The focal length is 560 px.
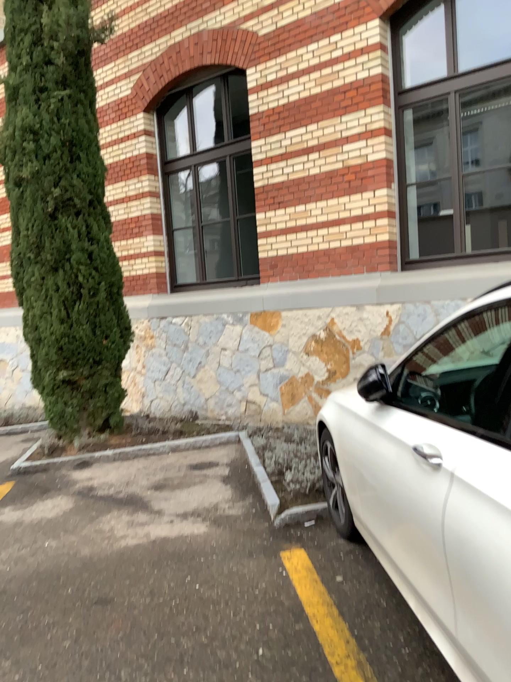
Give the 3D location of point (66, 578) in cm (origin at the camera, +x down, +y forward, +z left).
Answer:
(139, 321, 107)

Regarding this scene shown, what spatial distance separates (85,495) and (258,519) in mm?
1635

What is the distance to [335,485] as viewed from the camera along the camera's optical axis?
3.25 metres

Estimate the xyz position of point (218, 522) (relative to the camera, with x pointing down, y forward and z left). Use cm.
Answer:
(128, 384, 25)

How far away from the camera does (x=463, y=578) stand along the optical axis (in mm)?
1518

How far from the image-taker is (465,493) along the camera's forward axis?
5.00 feet

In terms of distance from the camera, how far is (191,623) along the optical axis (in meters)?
2.63

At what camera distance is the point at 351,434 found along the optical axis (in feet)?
9.12

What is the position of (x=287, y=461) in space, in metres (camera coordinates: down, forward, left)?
(0.99, 4.37, -0.26)

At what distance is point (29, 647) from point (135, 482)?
91.7 inches

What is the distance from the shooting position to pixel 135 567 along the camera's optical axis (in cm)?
326

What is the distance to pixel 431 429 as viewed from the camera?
191 centimetres

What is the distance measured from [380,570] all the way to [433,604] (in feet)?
3.52

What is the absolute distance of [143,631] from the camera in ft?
8.54

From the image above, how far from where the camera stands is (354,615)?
2.56 metres
